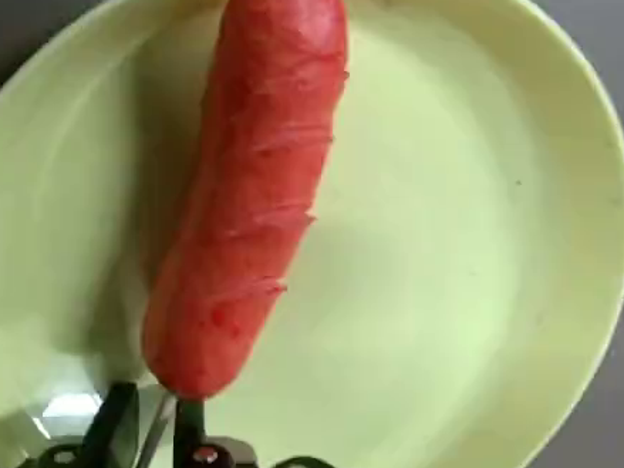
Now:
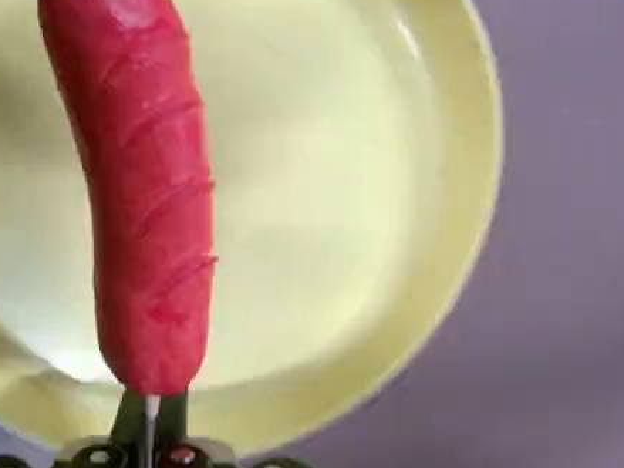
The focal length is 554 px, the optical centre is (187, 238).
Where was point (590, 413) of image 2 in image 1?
out of view
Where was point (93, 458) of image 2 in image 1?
on the gripper
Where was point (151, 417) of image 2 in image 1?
on the gripper
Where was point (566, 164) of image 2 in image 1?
out of view
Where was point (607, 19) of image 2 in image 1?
out of view
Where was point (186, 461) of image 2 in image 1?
on the gripper
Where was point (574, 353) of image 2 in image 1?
out of view
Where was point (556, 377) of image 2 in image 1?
out of view
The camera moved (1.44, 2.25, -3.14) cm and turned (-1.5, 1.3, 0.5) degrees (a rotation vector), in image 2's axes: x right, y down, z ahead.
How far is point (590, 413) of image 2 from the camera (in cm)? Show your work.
In image 1: out of view, so can't triangulate
Depth by eye ≈ 26.9 cm
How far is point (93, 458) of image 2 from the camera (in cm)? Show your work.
In image 1: it moves with the camera, so can't triangulate
Depth by eye ≈ 10.9 cm
